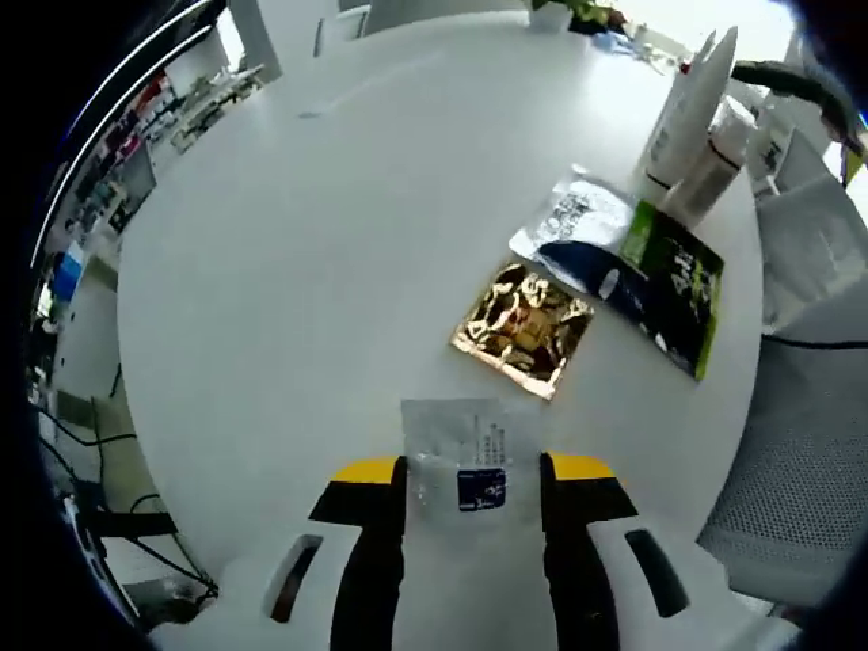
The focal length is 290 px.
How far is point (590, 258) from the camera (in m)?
0.167
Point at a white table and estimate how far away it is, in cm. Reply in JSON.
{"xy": [312, 258], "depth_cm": 18.2}
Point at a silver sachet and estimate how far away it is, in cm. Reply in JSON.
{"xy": [574, 221], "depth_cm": 17.9}
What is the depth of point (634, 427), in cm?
13.4
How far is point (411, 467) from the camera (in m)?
0.122
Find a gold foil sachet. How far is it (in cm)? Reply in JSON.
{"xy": [524, 326], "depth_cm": 15.7}
